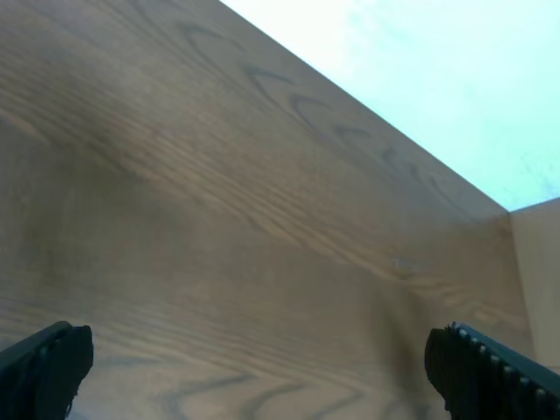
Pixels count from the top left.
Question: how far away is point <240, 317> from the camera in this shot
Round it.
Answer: roughly 45 cm

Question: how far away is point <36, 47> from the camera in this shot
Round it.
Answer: roughly 39 cm

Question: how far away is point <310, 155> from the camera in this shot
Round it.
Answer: roughly 62 cm

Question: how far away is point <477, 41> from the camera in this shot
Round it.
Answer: roughly 63 cm

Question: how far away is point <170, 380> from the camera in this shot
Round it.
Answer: roughly 38 cm

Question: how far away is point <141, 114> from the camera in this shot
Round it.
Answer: roughly 45 cm

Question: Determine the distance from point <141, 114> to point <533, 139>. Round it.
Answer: roughly 79 cm

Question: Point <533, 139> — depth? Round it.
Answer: roughly 82 cm

